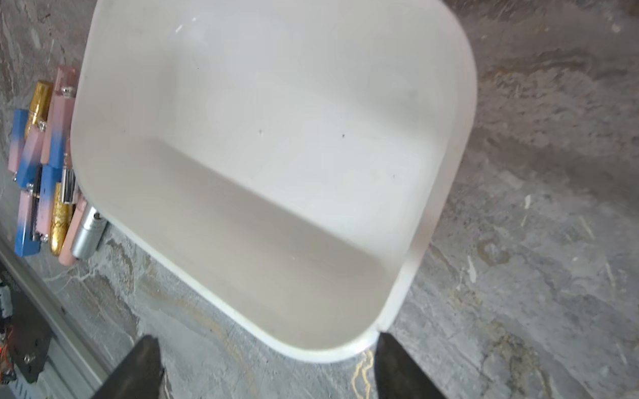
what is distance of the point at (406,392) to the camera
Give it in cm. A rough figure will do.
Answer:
The point at (406,392) sits about 8 centimeters away.
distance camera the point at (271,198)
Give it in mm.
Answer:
That's 239 millimeters.
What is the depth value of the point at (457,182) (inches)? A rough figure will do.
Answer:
It's 8 inches away.
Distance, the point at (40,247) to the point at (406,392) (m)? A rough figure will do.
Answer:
Around 0.45 meters, point to point.
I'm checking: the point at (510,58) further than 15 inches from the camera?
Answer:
No
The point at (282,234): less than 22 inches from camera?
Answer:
Yes
